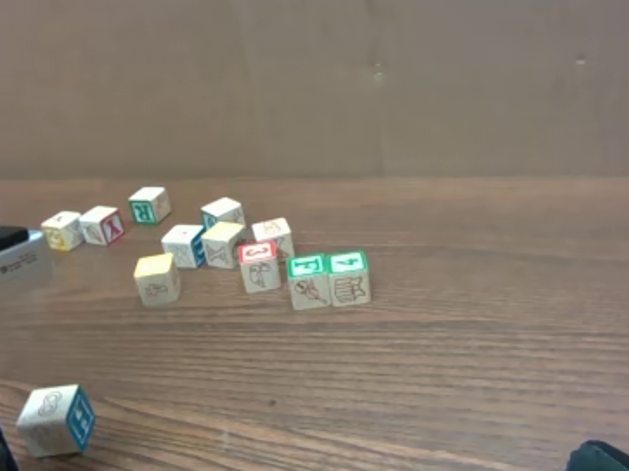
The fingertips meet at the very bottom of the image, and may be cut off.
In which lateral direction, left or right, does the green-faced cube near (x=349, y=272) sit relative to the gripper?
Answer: right
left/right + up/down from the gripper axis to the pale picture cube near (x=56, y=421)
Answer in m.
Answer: left: 0.144, down: 0.149
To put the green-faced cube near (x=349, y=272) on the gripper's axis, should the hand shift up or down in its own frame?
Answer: down
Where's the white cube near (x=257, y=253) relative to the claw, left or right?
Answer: left
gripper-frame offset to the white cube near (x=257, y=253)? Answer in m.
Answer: left: 0.038, down: 0.114, forward: 0.351
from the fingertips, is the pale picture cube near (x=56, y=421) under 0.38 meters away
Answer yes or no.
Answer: Yes.
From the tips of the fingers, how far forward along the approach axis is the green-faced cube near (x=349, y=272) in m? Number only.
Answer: 0.307
